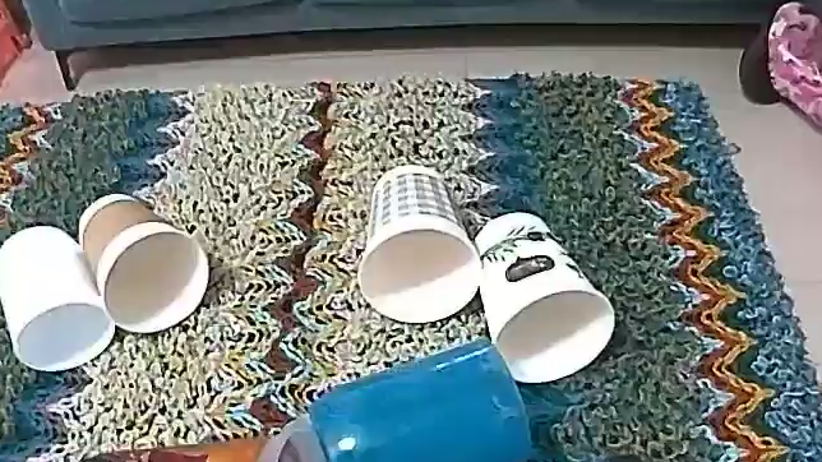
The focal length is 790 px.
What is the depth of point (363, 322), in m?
0.48
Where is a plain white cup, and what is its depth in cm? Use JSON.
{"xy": [49, 299], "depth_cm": 44.3}
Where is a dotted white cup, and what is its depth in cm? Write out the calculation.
Pixel: (418, 239)
Opposite edges: (358, 271), (462, 224)
Size in the image = sqrt((462 - 358)^2 + (271 - 224)^2) = 114 px
Physical size ≈ 6.5 cm
Distance = focal length * physical size / size in the image = 790 * 6.5 / 114 = 45.0 cm
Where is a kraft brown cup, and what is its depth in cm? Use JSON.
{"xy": [141, 259], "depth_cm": 46.0}
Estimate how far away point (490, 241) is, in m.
0.46
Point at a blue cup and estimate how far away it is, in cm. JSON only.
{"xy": [421, 421], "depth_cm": 36.8}
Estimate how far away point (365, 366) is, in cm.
45.9
